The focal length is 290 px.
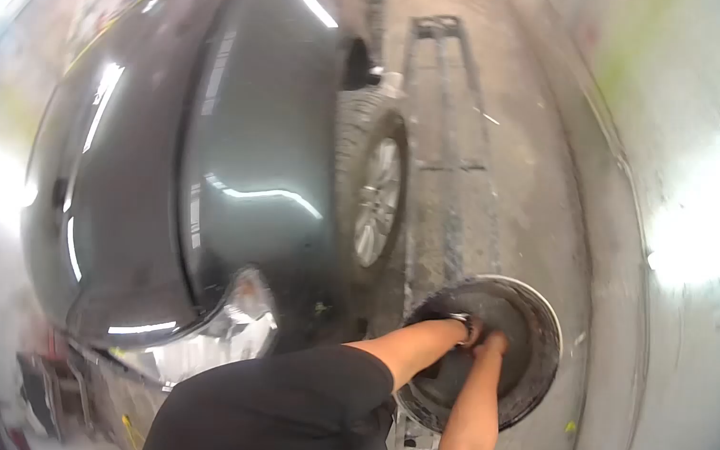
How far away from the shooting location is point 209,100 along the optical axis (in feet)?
1.115

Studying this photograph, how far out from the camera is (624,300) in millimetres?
666

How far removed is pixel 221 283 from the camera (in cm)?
36.5

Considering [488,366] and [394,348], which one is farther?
[488,366]

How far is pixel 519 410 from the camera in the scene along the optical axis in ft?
1.213

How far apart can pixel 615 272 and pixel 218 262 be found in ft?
3.948

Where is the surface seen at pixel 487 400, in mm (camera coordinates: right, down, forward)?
(195, 283, 370)

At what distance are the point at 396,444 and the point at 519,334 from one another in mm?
443

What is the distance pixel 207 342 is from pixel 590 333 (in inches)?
51.45

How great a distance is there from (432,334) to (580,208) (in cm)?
113.2

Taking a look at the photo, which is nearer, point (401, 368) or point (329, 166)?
point (401, 368)

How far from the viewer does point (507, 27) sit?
1.309 m

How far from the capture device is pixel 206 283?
35.1cm

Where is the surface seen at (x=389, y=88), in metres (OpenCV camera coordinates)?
(0.162, -0.762, 1.502)

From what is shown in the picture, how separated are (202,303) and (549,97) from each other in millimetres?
1653

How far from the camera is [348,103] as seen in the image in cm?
75.1

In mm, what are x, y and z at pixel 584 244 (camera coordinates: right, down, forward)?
(977, 104, 1003)

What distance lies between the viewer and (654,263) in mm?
491

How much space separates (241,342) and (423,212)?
3.342 feet

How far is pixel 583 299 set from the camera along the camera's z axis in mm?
952

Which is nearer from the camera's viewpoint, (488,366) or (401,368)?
(401,368)
